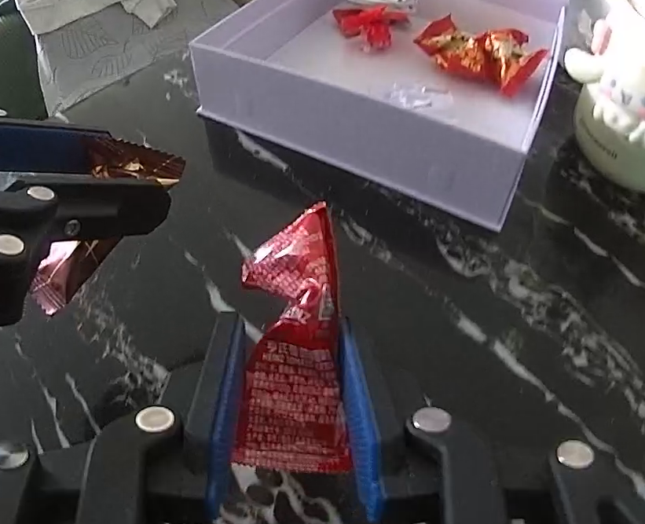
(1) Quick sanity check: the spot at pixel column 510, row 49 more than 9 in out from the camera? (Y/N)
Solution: Y
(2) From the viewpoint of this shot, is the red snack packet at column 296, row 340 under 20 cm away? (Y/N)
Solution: Y
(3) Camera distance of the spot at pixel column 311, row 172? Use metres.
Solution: 0.30
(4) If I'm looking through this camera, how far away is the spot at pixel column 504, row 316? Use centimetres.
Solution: 24
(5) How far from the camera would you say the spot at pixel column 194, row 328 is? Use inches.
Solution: 9
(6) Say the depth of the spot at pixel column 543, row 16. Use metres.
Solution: 0.35
